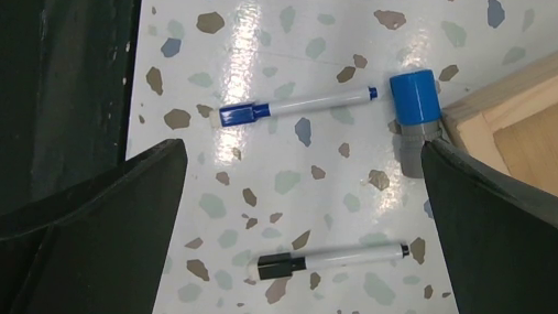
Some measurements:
If a scanner moves across this frame left to right, which of the blue marker at 297,104 or the blue cylinder at 416,103 gets scanned earlier?
[a] the blue cylinder
[b] the blue marker
Answer:
b
Looking from the camera, where would a wedge on the blue marker at 297,104 stop it from drifting sideways into the blue cylinder at 416,103, right or left?
[a] left
[b] right
Answer:
b
